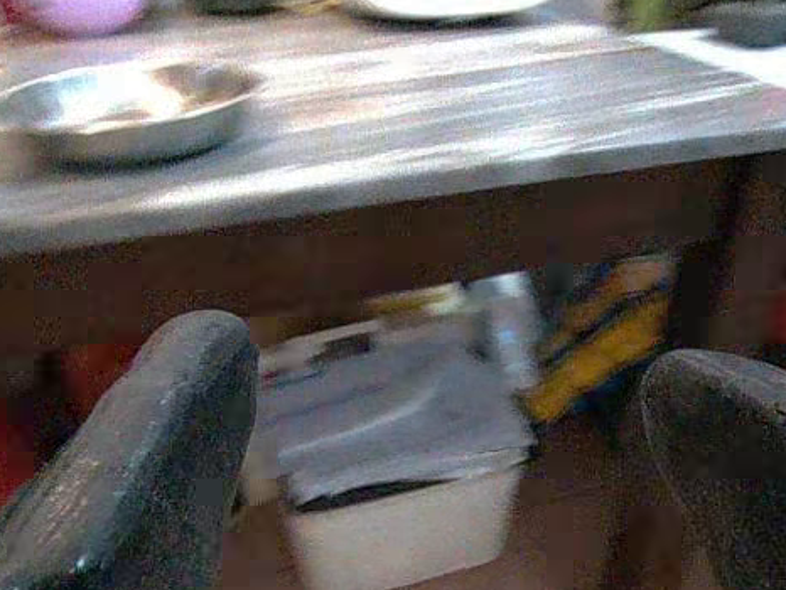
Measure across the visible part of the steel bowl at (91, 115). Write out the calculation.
Real size ≈ 14.6 cm
Endpoints: (4, 121), (245, 105)
Size in the image = √((245 - 4)² + (121 - 105)²) = 242 px
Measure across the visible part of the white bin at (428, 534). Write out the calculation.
Real size ≈ 29.7 cm
Endpoints: (298, 557), (508, 520)
Size in the image = √((508 - 298)² + (557 - 520)²) = 213 px
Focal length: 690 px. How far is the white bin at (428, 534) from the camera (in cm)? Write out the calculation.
Depth = focal length × real size / size in the image = 690 × 29.7 / 213 = 96.2 cm
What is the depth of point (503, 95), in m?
0.517
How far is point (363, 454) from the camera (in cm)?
85.7
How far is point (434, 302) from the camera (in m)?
1.079
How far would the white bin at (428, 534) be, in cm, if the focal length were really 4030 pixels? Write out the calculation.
Depth = focal length × real size / size in the image = 4030 × 29.7 / 213 = 561.9 cm
